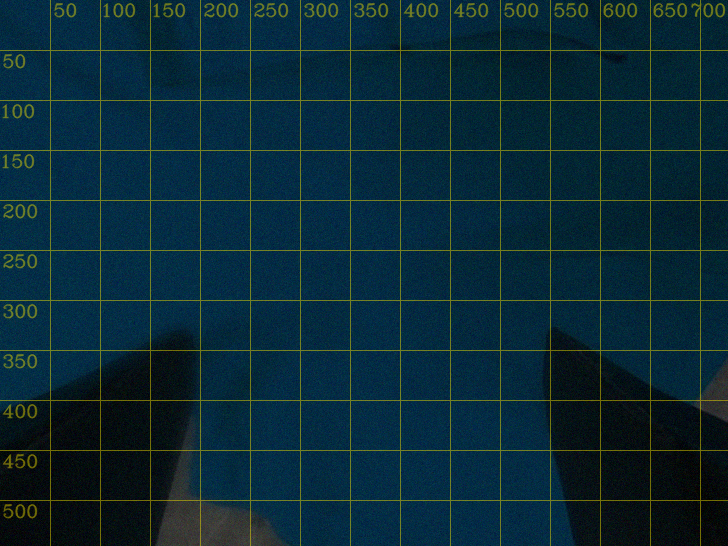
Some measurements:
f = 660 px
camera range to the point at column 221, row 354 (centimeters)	26.9
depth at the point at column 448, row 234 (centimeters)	23.3
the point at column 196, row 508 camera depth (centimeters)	29.9
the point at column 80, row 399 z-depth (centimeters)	10.3
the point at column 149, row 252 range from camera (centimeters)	26.1
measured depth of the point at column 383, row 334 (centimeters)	25.0
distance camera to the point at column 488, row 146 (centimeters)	22.0
